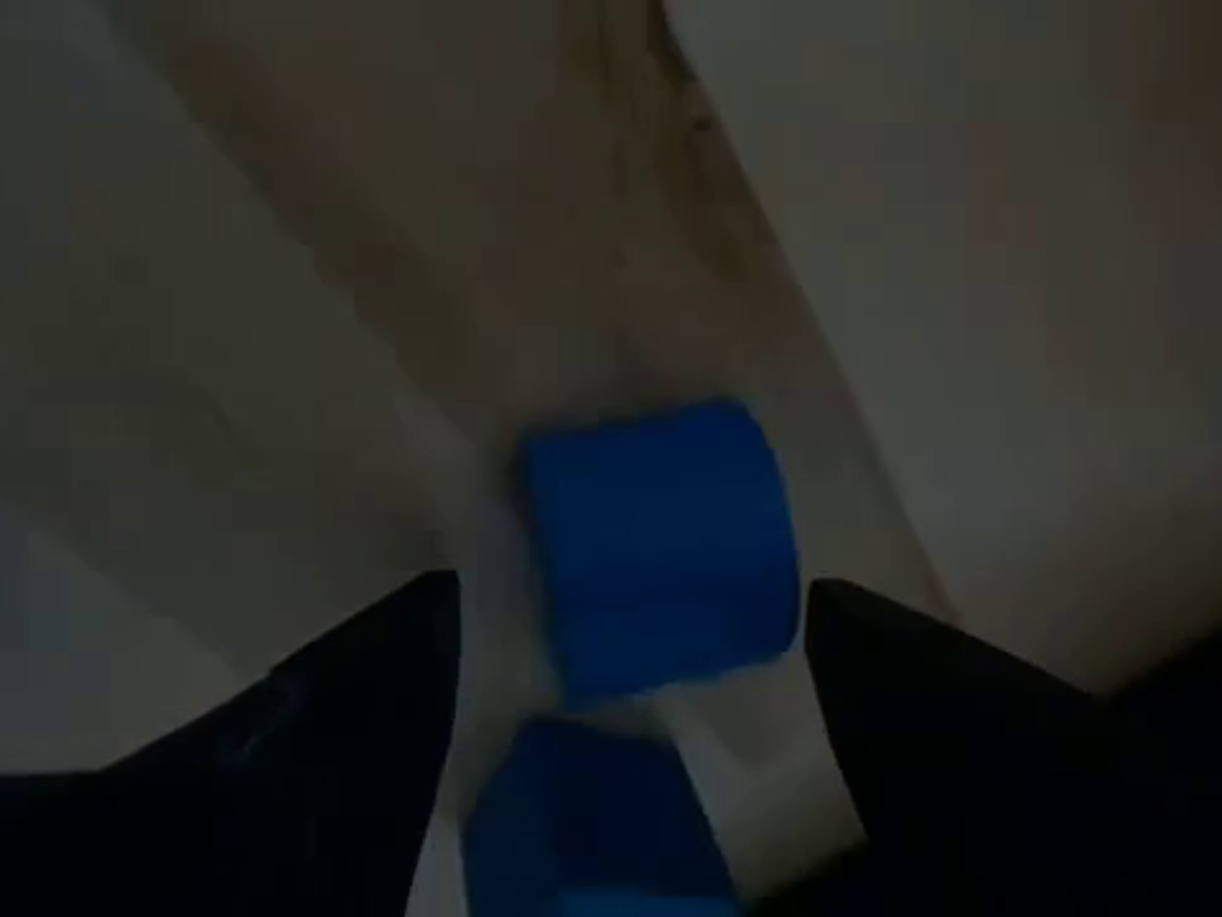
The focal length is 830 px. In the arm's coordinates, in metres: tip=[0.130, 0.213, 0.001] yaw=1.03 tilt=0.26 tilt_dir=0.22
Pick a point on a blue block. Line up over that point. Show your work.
Blue block: at (655, 492)
Going straight down, the gripper lands at: (647, 606)
Gap right in the picture ≈ 0.001 m
Gap up in the picture ≈ 0.017 m
Picture right, in the arm's axes = (cos(yaw), sin(yaw)) = (cos(1.03), sin(1.03)) = (0.515, 0.857)
Picture up, in the arm's axes = (-sin(yaw), cos(yaw)) = (-0.857, 0.515)
Move = gap right · picture right + gap up · picture up = 0.001 · (0.515, 0.857) + 0.017 · (-0.857, 0.515) = (-0.014, 0.010) m
Goal = tip + move = (0.130, 0.213) + (-0.014, 0.010) = (0.116, 0.223) m
Distance to move = √((-0.014)² + 0.010²) = 0.017 m
Already lined up (within 0.02 m)? 0.017 < 0.02, so yes
